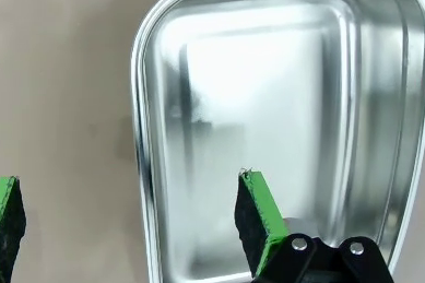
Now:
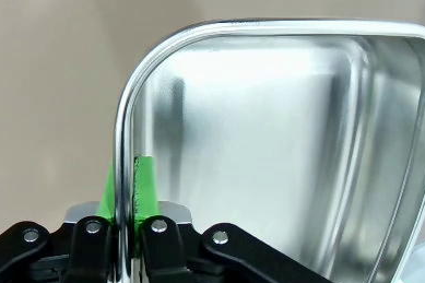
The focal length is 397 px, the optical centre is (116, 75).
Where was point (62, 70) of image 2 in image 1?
[49, 220]
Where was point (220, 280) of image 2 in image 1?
on the gripper
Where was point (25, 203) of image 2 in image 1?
out of view
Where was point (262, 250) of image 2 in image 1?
on the gripper
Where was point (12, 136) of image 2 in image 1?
out of view
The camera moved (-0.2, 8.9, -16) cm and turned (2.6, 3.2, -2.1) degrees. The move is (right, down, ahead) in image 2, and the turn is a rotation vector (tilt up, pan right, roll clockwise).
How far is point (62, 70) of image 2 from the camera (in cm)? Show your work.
In image 1: (49, 220)
Lens distortion: too large to triangulate
Depth by eye ≈ 35.3 cm
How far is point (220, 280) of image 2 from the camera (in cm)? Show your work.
In image 1: it moves with the camera, so can't triangulate
Depth by eye ≈ 9.5 cm
